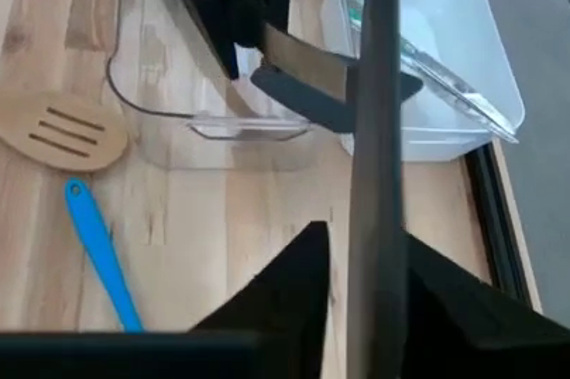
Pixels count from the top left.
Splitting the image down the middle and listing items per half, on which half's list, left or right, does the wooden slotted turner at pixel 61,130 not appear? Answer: right
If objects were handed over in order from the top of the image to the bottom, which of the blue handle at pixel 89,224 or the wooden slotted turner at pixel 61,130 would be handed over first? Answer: the wooden slotted turner
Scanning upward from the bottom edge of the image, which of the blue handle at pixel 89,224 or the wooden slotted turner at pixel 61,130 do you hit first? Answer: the blue handle
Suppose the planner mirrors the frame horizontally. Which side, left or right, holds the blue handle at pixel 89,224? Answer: right
